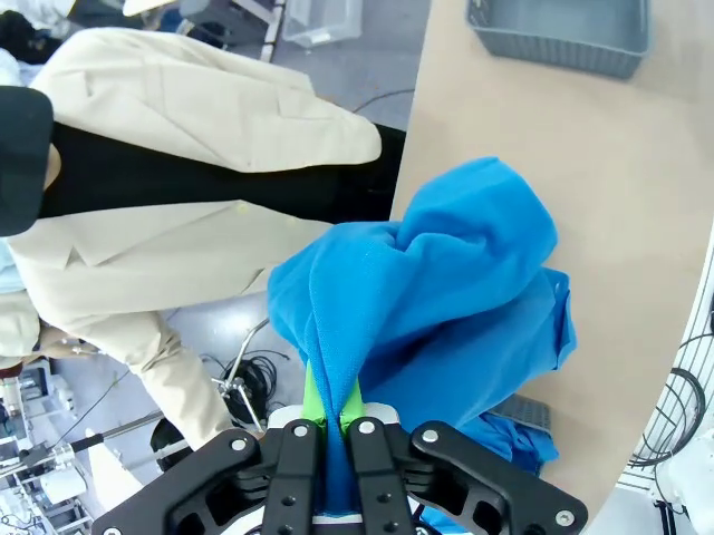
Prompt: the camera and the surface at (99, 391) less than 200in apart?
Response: yep

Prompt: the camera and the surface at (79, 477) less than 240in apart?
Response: yep

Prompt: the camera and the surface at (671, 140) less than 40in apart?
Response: yep

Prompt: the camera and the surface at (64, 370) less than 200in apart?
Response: yep

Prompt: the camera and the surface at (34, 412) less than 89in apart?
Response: nope

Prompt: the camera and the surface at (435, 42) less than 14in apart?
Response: nope

